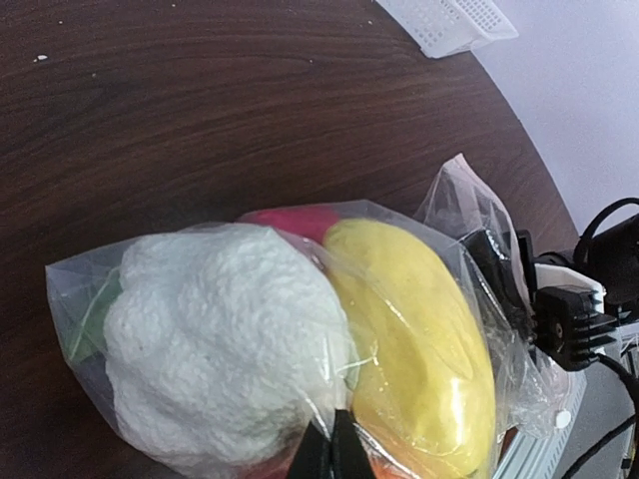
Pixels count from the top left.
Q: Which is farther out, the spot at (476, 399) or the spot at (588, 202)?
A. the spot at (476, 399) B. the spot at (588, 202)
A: B
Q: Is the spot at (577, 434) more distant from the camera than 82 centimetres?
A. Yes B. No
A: B
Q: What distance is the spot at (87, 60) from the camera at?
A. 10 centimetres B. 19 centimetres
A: B
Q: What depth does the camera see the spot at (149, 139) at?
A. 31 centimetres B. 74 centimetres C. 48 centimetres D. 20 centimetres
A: D
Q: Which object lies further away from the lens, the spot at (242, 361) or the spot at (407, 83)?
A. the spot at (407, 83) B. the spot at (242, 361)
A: A
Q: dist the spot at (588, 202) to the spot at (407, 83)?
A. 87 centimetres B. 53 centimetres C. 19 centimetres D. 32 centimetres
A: B
